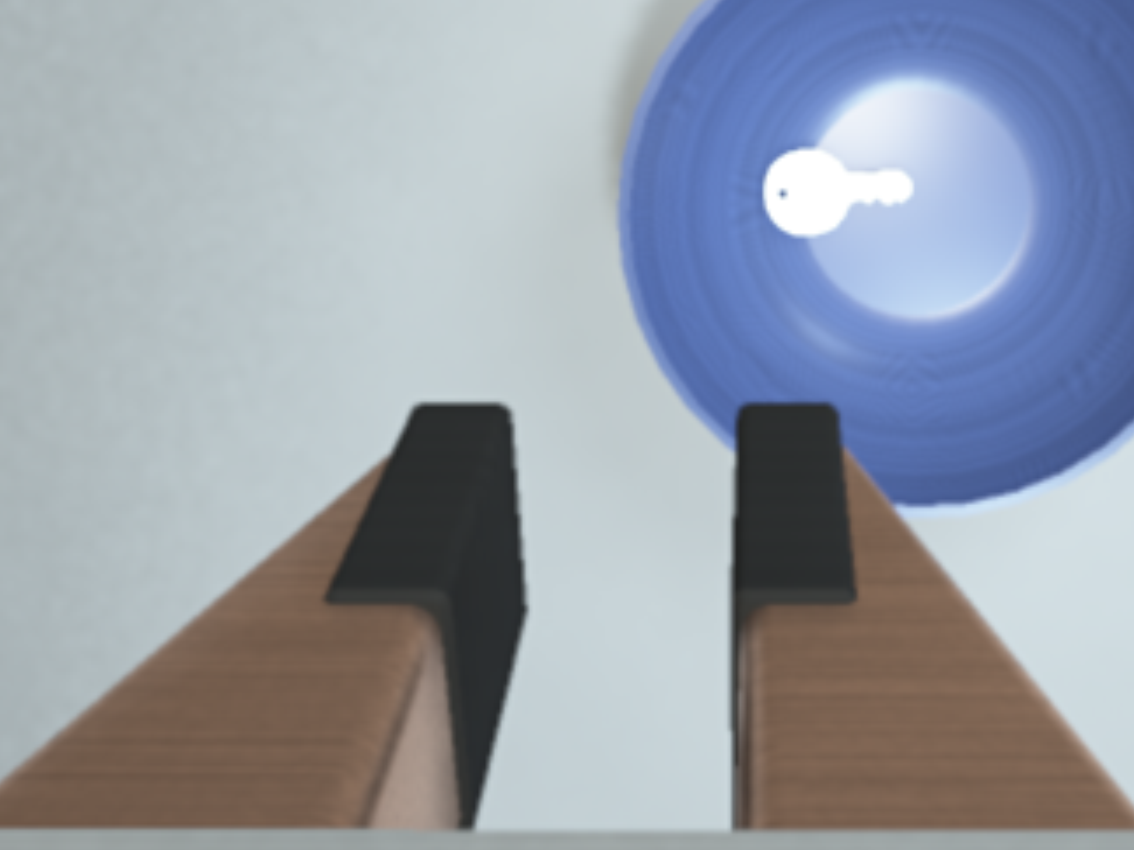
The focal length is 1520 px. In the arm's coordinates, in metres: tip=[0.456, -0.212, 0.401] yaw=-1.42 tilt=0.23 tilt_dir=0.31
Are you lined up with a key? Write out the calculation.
Key: at (824, 190)
Going straight down, the gripper lands at: (772, 165)
Gap right in the picture: about 0.015 m
Gap up in the picture: about -0.006 m
Picture right, in the arm's axes = (cos(yaw), sin(yaw)) = (cos(-1.42), sin(-1.42)) = (0.150, -0.989)
Picture up, in the arm's axes = (-sin(yaw), cos(yaw)) = (0.989, 0.150)
Move = gap right * picture right + gap up * picture up = 0.015 * (0.150, -0.989) + (-0.006) * (0.989, 0.150) = (-0.004, -0.016) m
Target = tip + move = (0.456, -0.212) + (-0.004, -0.016) = (0.452, -0.228) m
Distance to move = sqrt((-0.004)^2 + (-0.016)^2) = 0.016 m
Lined up (within 0.02 m)? 0.016 < 0.02, so yes
